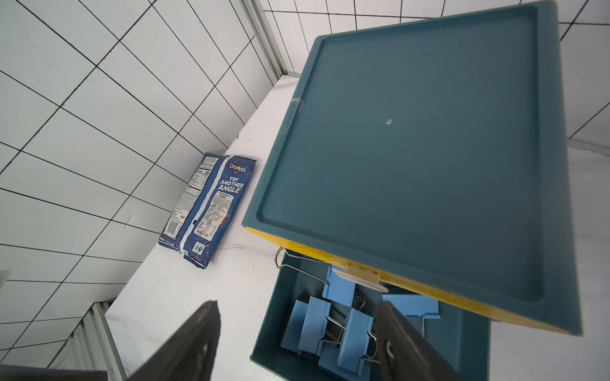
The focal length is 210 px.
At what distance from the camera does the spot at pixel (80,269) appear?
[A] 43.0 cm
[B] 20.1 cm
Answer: [A] 43.0 cm
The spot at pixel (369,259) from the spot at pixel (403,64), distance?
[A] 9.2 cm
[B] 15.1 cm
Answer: [B] 15.1 cm
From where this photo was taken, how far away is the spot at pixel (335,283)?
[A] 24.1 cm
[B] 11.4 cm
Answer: [A] 24.1 cm
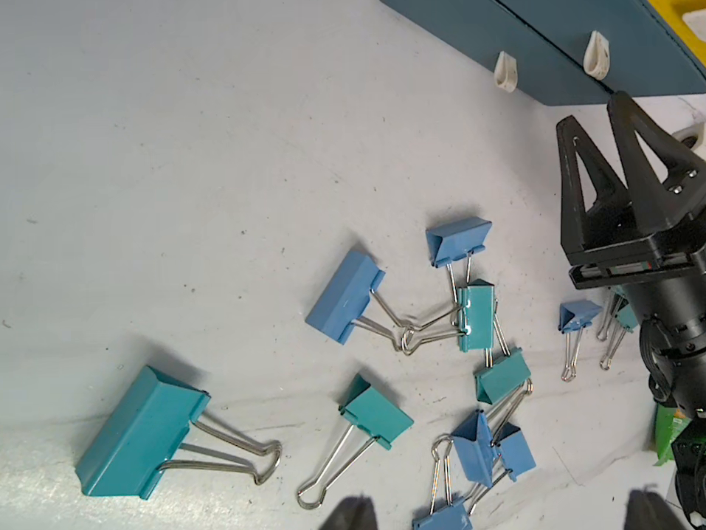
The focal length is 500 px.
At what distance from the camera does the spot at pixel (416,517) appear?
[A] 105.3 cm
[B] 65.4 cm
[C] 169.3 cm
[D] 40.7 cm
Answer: [D] 40.7 cm
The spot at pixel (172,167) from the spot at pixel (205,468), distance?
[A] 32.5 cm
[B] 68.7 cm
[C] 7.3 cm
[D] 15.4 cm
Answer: [D] 15.4 cm
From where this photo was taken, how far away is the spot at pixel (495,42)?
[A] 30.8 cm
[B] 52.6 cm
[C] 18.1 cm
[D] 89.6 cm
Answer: [A] 30.8 cm
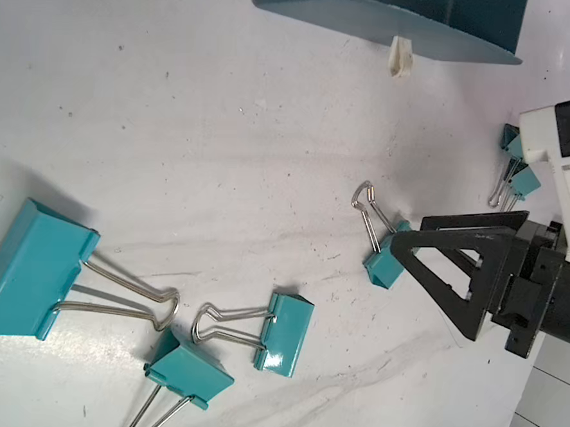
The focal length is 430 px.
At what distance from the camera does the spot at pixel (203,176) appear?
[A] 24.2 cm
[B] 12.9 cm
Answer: [A] 24.2 cm
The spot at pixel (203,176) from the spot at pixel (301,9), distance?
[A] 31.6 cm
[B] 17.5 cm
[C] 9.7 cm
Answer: [C] 9.7 cm
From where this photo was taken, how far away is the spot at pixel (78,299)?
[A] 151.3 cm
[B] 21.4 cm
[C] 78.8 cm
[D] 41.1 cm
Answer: [B] 21.4 cm
